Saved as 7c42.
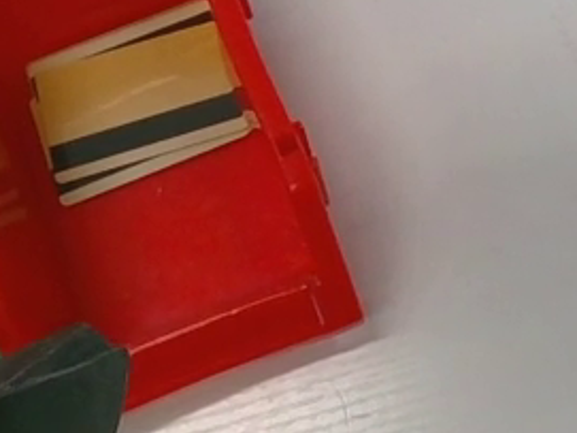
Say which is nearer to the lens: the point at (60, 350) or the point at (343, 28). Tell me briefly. Going with the point at (60, 350).
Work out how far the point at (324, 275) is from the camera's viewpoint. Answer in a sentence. The camera is 0.329 meters from the point at (324, 275).
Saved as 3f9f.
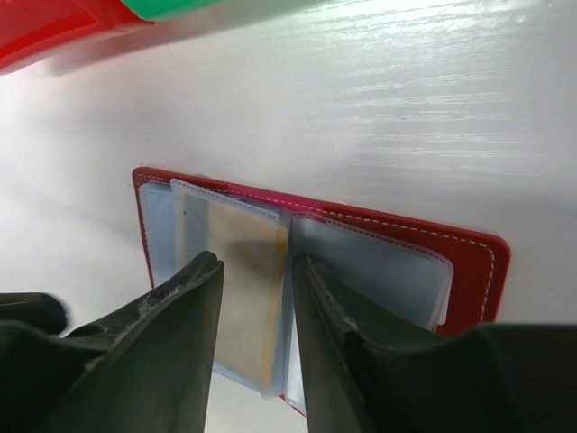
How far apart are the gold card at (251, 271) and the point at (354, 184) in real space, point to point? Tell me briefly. Around 0.059 meters.
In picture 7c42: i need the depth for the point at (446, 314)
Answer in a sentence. It's roughly 0.368 meters from the lens.
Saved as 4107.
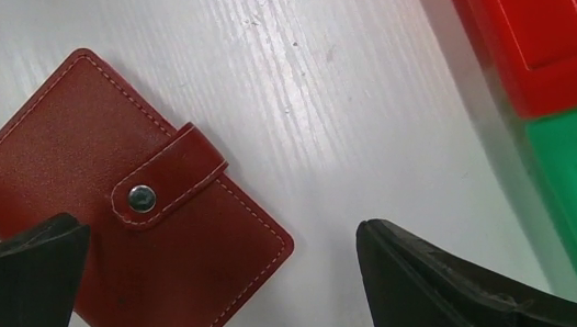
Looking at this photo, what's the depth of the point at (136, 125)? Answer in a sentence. The point at (136, 125) sits about 0.159 meters away.
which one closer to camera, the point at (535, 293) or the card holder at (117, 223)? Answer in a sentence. The point at (535, 293) is the nearer one.
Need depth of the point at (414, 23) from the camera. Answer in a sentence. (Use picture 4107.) The camera is 0.188 meters from the point at (414, 23).
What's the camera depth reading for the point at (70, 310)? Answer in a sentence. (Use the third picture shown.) That's 0.129 meters.
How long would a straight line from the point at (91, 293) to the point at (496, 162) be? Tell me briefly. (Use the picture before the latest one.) Around 0.259 meters.
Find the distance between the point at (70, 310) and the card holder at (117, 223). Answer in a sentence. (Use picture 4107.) It's about 0.037 meters.
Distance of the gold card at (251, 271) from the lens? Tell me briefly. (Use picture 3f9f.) Depth: 0.163 meters.
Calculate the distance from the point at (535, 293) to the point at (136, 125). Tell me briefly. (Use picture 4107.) Estimated: 0.124 meters.
